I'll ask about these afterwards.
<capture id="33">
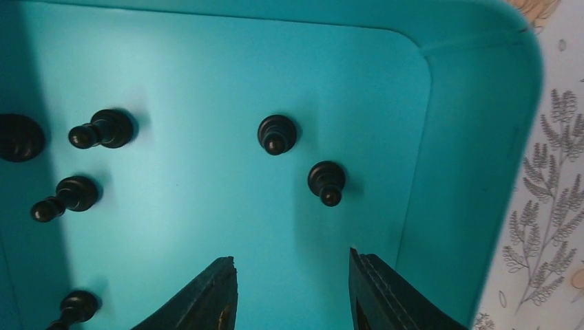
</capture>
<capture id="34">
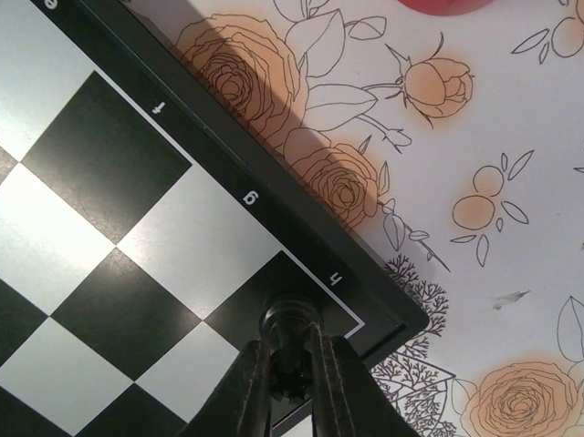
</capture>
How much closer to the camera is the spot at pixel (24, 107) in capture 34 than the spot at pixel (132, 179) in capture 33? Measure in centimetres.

3.2

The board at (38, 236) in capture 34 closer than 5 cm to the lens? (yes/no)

No.

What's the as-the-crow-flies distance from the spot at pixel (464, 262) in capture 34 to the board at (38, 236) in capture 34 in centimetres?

12.4

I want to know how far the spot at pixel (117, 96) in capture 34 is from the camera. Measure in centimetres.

9.4

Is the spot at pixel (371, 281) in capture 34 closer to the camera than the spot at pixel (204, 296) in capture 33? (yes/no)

No.

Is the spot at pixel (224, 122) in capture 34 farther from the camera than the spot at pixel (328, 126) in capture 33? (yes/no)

No.

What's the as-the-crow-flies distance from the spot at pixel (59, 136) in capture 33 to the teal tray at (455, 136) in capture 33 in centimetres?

15.3

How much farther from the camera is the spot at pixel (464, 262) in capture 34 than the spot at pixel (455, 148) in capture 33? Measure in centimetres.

2.7

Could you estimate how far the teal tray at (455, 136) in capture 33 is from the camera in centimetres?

9.7

